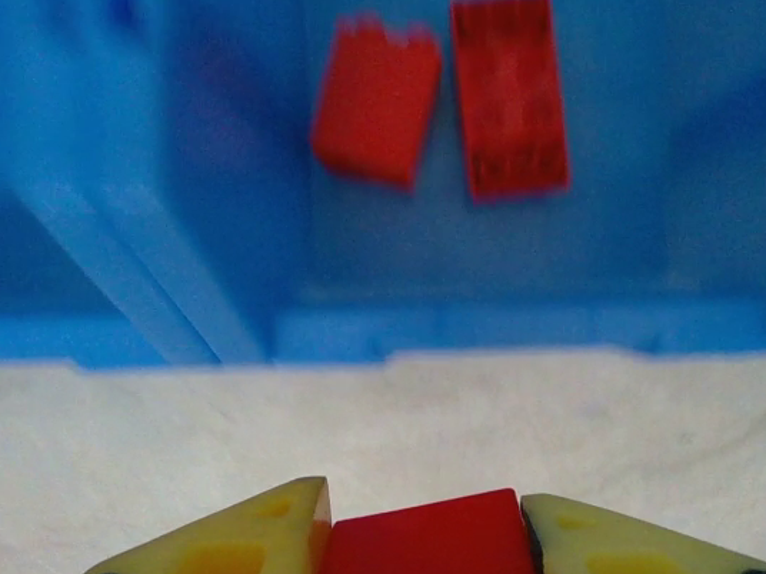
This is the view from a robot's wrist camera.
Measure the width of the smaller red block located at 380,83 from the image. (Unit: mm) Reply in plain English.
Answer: A grasp on the smaller red block located at 380,83 requires a jaw opening of about 33 mm.
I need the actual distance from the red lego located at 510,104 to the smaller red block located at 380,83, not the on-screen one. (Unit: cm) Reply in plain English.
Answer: The straight-line distance between the red lego located at 510,104 and the smaller red block located at 380,83 is 4.1 cm.
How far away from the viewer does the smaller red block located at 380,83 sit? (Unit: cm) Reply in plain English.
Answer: From the lens, the smaller red block located at 380,83 is about 17.0 cm away.
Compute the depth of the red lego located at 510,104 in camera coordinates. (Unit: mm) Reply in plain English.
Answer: The red lego located at 510,104 appears at a camera distance of 176 mm.
